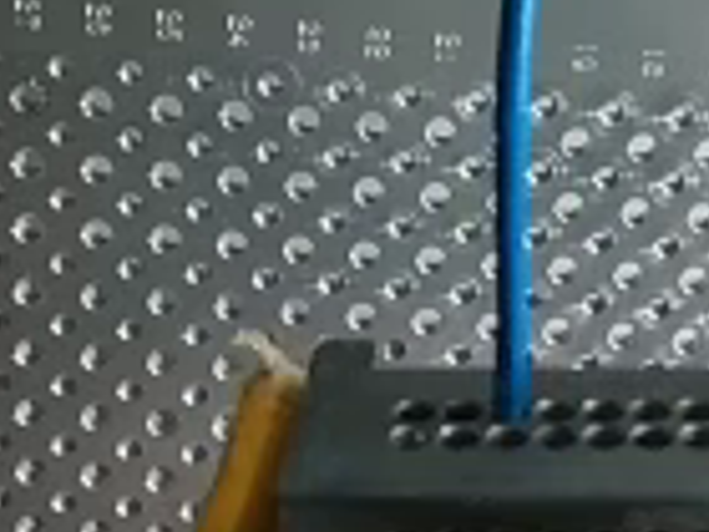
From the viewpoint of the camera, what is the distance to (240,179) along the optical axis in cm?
45.9

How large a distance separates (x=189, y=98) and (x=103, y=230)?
1.99 inches

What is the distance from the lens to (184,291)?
470 mm

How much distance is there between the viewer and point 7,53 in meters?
0.451

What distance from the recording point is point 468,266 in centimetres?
45.9

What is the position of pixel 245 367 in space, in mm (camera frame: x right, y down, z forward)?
(-33, 31, 477)

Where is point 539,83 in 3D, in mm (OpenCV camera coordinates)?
(53, -53, 437)

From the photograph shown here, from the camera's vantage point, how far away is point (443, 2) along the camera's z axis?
43.3 centimetres

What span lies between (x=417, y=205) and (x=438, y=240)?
0.013m

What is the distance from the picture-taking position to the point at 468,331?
0.467 m

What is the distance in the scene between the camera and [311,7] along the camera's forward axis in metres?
0.437

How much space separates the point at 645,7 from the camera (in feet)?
1.399

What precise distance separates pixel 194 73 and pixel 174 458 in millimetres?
124

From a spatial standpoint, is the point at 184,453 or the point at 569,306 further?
the point at 184,453

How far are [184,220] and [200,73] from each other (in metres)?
0.045

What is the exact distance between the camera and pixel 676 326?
0.458 meters

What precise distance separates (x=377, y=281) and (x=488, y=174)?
0.048 metres

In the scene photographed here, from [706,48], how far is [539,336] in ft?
0.334

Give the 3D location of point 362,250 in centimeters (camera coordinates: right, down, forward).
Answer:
(0.2, -0.5, 46.3)
